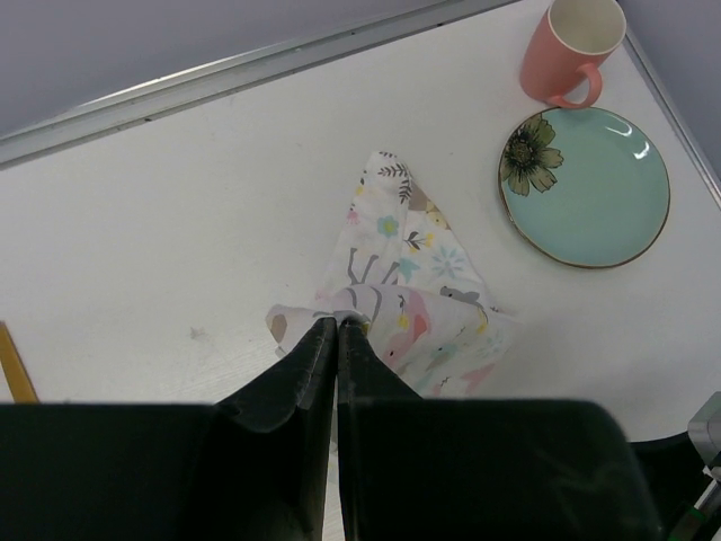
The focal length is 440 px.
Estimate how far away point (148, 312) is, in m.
0.47
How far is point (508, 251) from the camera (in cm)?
49.5
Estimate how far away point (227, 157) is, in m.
0.51
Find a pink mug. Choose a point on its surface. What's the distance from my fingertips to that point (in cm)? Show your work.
Where the fingertips would meet: at (339, 327), depth ≈ 14.9 cm
Pink mug: at (568, 51), depth ≈ 44.3 cm
Forward = object depth - fingertip depth = 44.3 - 14.9 = 29.4 cm
Right of the fingertips ≈ 22.2 cm
Down from the fingertips ≈ -24.7 cm
Distance = sqrt(forward^2 + right^2 + down^2) = sqrt(29.4^2 + 22.2^2 + (-24.7)^2) = 44.4 cm
